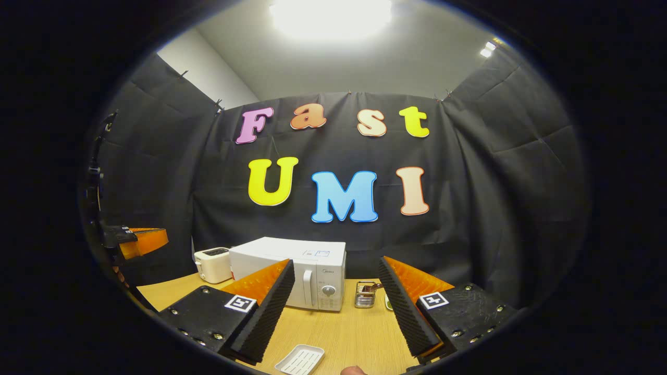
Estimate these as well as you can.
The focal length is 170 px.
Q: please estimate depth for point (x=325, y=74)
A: around 1769 millimetres
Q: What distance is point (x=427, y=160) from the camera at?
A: around 871 millimetres
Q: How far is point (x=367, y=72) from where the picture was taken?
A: around 1673 millimetres
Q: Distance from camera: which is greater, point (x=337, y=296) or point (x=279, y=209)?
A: point (x=279, y=209)
